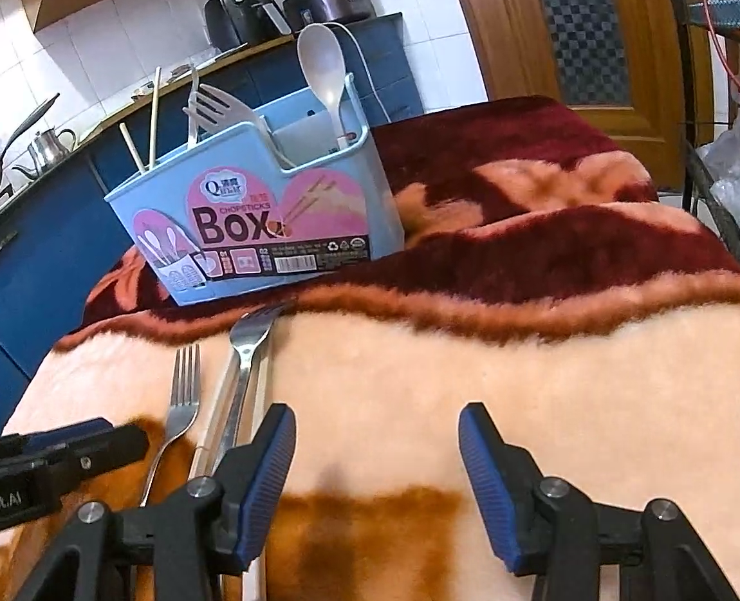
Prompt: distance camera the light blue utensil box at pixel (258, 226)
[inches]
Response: Somewhere near 9.0 in.

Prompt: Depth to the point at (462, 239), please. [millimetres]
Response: It's about 215 mm away.

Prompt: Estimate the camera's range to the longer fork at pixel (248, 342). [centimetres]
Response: 19.2 cm or so.

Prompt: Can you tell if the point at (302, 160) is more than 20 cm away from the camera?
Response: Yes.

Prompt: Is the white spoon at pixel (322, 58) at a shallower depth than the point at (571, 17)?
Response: Yes.

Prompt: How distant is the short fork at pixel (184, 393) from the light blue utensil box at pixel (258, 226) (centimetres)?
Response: Roughly 10.7 cm.

